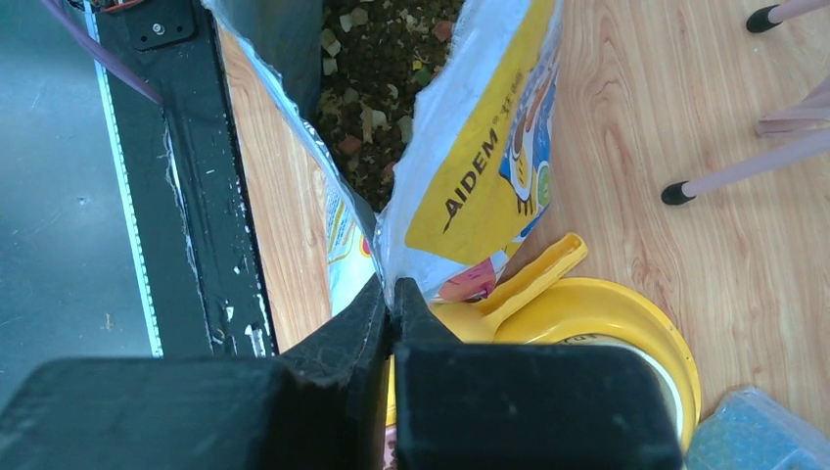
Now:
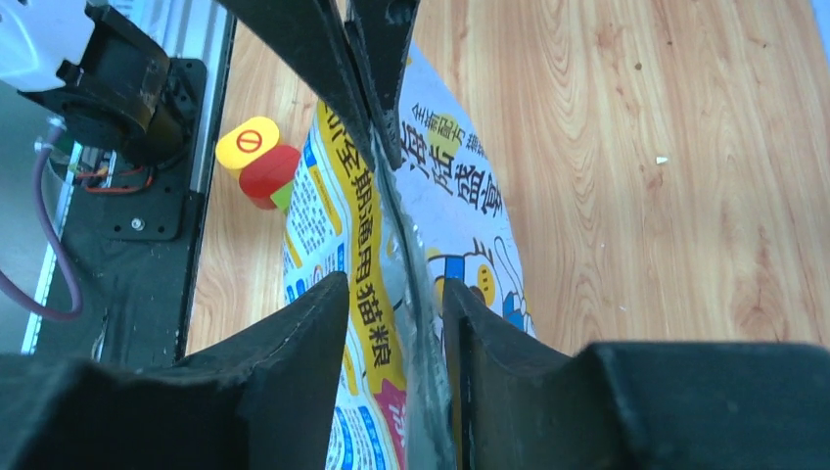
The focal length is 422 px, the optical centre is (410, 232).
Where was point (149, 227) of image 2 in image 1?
[169, 29]
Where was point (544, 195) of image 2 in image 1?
out of view
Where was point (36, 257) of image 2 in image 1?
[92, 82]
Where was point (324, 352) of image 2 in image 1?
on the gripper
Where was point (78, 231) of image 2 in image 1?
[115, 52]
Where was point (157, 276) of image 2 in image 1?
[192, 73]
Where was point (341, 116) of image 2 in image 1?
moved
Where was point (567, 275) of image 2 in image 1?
out of view
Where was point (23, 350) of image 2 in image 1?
[114, 156]
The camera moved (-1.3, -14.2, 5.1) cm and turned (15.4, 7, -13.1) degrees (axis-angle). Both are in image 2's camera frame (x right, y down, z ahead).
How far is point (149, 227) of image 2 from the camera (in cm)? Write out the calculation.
Match in image 1: (169, 29)
Lens distortion: small
With the camera's turn undone = (169, 29) rotated by (-15.4, -7, 13.1) degrees = (165, 94)
Disparity in y = 94 − 227 = -133 px
Pixels from centre = 94 − 232 = -138 px
Depth = (focal length × move down − pixels from centre × move ahead) ÷ disparity = (422 × (-14.2) − (-138) × 5.1) ÷ (-133) = (-5992.4 − (-703.8)) ÷ (-133) = -5288.6 ÷ (-133) = 39.8 cm
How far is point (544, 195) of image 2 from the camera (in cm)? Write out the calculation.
Match in image 1: out of view, so can't triangulate
Estimated depth ≈ 43.5 cm
